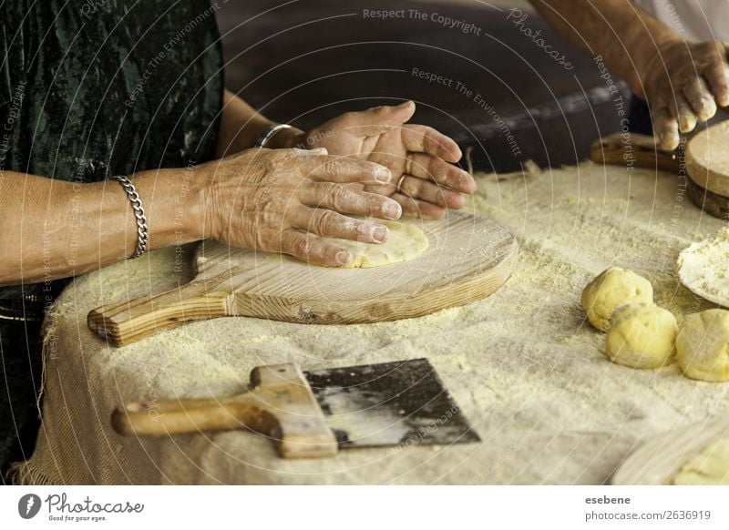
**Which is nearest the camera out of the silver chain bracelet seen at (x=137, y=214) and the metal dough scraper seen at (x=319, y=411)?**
metal dough scraper

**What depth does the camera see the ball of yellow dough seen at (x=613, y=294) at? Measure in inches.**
42.0

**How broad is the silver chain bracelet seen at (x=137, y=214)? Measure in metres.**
0.009

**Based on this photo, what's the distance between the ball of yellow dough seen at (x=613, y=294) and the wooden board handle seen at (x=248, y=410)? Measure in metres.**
0.340

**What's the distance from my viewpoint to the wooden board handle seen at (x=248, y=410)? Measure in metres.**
0.949

